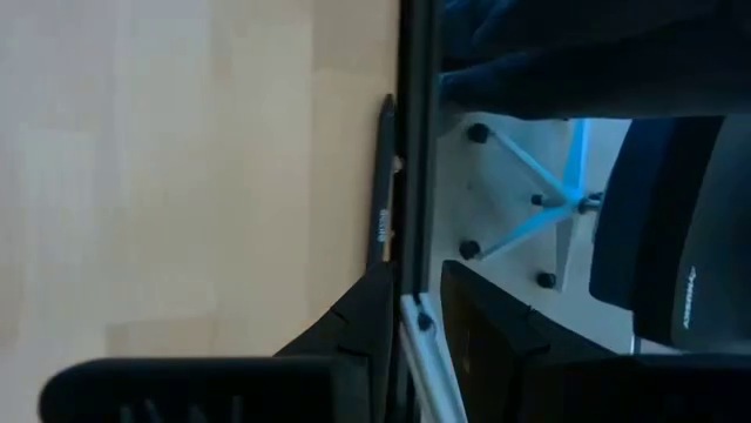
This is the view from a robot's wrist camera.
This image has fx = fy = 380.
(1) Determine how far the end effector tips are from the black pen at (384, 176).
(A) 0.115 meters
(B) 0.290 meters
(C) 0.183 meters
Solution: (A) 0.115 meters
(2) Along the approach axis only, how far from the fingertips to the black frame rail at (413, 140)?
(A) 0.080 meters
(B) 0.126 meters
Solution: (B) 0.126 meters
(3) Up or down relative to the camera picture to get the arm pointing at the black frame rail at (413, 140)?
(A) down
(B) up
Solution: (B) up
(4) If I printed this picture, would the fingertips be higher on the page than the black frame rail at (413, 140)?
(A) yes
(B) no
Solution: (B) no
